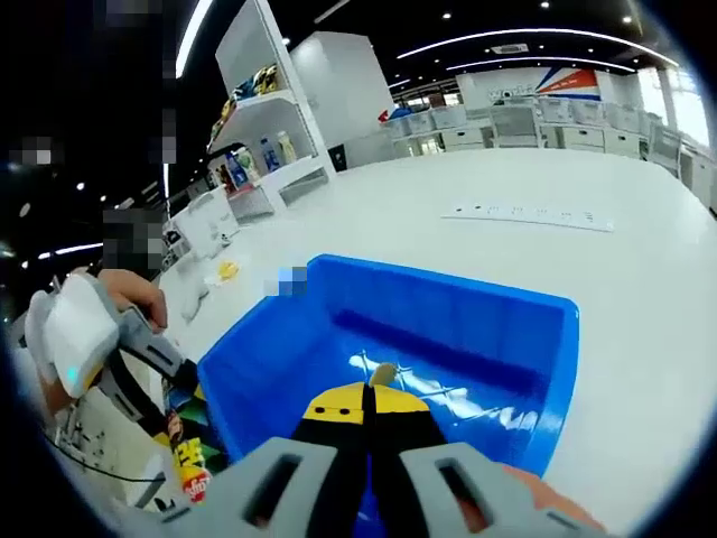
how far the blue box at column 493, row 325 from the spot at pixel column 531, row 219 9.9 inches
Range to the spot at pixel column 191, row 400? 5.4 inches
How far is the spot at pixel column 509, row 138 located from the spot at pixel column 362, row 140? 55.5 inches
